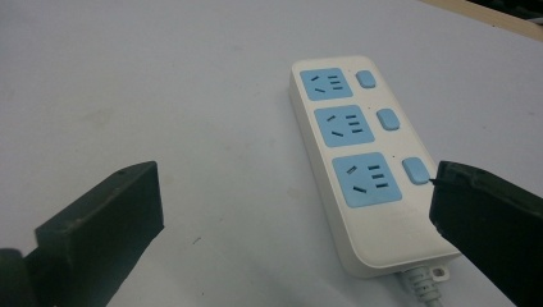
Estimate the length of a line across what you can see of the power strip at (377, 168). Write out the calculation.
Actual size: about 7.3 cm
Endpoints: (318, 186), (427, 153)
Apparent size = sqrt((427 - 318)^2 + (186 - 153)^2) = 114 px
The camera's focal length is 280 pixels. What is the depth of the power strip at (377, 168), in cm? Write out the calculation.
Depth = focal length * actual size / apparent size = 280 * 7.3 / 114 = 17.9 cm
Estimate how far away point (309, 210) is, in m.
0.185
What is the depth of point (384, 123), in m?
0.190
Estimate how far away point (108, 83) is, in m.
0.248
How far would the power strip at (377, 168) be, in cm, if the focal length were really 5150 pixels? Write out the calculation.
Depth = focal length * actual size / apparent size = 5150 * 7.3 / 114 = 329.8 cm
